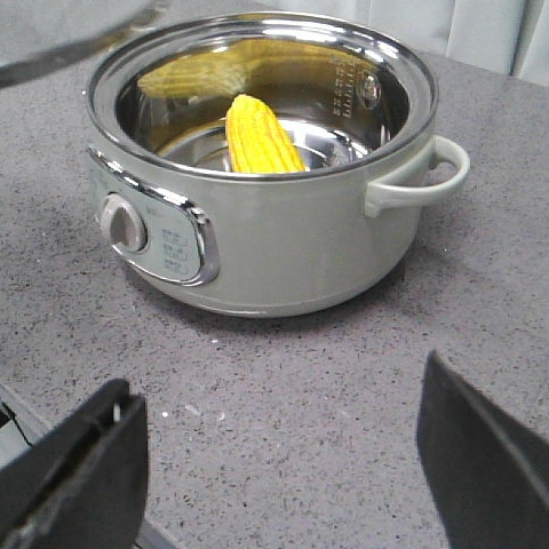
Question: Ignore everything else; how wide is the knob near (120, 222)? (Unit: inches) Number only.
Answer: 1.4

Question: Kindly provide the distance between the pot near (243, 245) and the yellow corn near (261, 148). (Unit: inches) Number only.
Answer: 4.0

